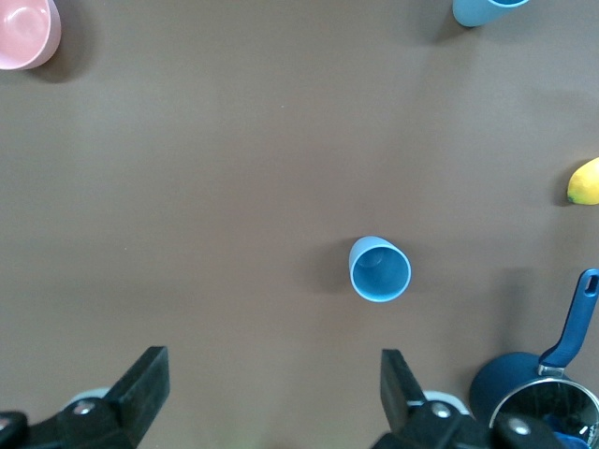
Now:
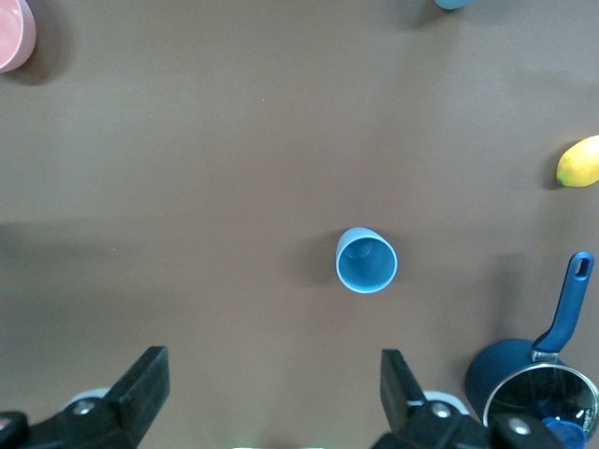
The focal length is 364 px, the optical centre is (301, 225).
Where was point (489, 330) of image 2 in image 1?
[494, 343]
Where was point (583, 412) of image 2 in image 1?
[587, 427]
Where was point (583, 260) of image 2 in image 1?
[592, 277]
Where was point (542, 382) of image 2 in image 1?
[548, 396]
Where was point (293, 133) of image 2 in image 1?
[310, 140]
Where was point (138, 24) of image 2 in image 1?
[163, 27]
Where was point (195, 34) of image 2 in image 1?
[218, 39]
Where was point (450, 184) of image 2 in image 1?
[463, 197]
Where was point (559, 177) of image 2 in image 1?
[570, 194]
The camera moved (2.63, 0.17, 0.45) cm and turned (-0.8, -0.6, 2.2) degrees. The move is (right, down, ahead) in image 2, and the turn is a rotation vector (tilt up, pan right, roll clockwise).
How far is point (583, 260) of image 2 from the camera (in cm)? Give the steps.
Match in image 1: (592, 277)
Lens distortion: small
Without the rotation = (592, 277) rotated by (0.8, 0.6, -2.2) degrees = (600, 261)
Parallax in x = 600 - 583 = 17 px
Pixels from centre = 600 - 301 = 299 px
Depth = (focal length · move right - pixels from centre · move ahead) / parallax = (364 · 2.63 - 299 · 0.45) / 17 = (957.32 - 134.55) / 17 = 822.77 / 17 = 48.4 cm
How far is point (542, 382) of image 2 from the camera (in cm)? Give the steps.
Match in image 1: (548, 396)
Lens distortion: small
Without the rotation = (548, 396) rotated by (0.8, 0.6, -2.2) degrees = (558, 381)
Parallax in x = 558 - 542 = 16 px
Pixels from centre = 558 - 301 = 257 px
Depth = (focal length · move right - pixels from centre · move ahead) / parallax = (364 · 2.63 - 257 · 0.45) / 16 = (957.32 - 115.65) / 16 = 841.67 / 16 = 52.6 cm
